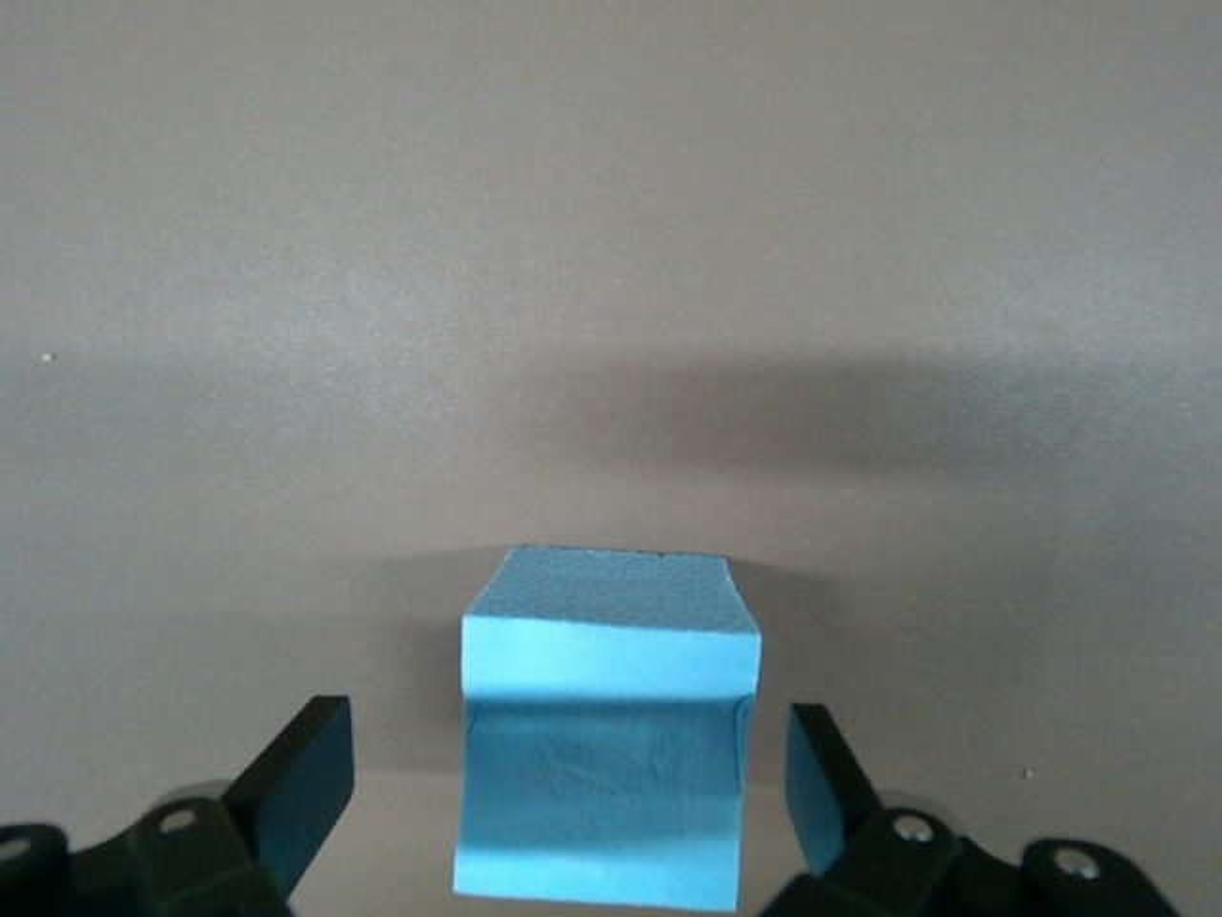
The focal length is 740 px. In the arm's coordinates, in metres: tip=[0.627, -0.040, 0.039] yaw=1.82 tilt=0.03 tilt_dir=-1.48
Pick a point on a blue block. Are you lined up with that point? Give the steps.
Blue block: pixel (608, 660)
Where the gripper would land: (570, 746)
Gap right in the picture ≈ 0.010 m
Gap up in the picture ≈ 0.025 m
Picture right, in the arm's axes = (cos(yaw), sin(yaw)) = (cos(1.82), sin(1.82)) = (-0.247, 0.969)
Picture up, in the arm's axes = (-sin(yaw), cos(yaw)) = (-0.969, -0.247)
Move = gap right * picture right + gap up * picture up = 0.010 * (-0.247, 0.969) + 0.025 * (-0.969, -0.247) = (-0.027, 0.004) m
New position = tip + move = (0.627, -0.040) + (-0.027, 0.004) = (0.600, -0.036) m
Distance to move = sqrt((-0.027)^2 + 0.004^2) = 0.027 m
Lined up (within 0.02 m)? 0.027 >= 0.02, so no
